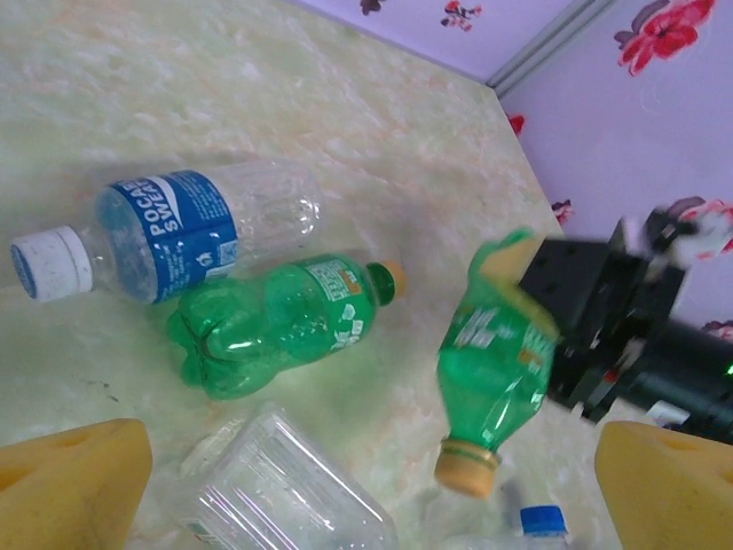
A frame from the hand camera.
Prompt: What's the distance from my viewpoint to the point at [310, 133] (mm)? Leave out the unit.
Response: 399

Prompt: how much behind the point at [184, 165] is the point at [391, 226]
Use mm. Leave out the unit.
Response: 110

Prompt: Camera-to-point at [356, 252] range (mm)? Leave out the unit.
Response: 370

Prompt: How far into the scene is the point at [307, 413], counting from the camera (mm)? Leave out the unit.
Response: 281

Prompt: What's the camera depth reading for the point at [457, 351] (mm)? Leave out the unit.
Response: 252

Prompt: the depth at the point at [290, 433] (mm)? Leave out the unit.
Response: 209

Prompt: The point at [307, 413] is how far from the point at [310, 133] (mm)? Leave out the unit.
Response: 242

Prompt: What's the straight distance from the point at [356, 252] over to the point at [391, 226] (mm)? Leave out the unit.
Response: 59

